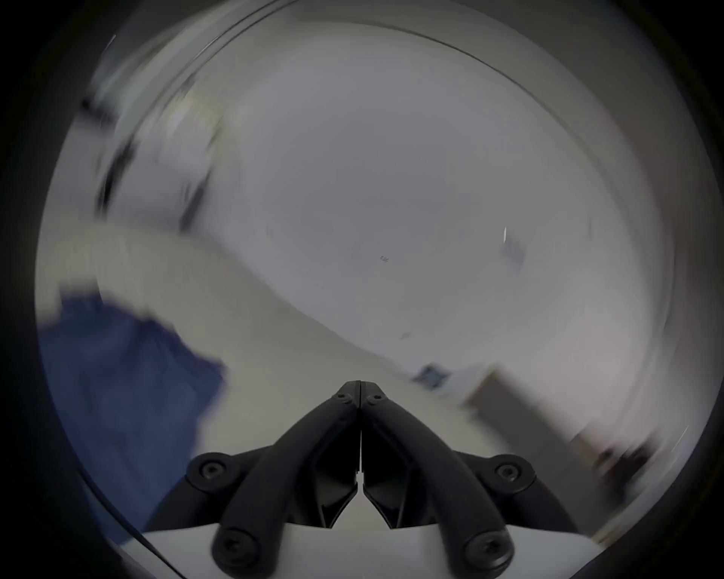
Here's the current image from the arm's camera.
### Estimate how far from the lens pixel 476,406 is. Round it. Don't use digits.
Ninety-six centimetres.

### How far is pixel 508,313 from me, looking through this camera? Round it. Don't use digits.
One hundred sixteen centimetres.

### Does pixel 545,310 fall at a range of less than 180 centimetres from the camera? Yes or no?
Yes.

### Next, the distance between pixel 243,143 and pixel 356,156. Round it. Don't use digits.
Eighty centimetres.

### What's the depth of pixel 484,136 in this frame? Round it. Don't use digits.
One hundred six centimetres.

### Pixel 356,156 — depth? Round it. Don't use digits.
One hundred eight centimetres.

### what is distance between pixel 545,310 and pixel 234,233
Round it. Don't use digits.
Two hundred fourteen centimetres.

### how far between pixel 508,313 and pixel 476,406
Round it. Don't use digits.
Sixty-one centimetres.

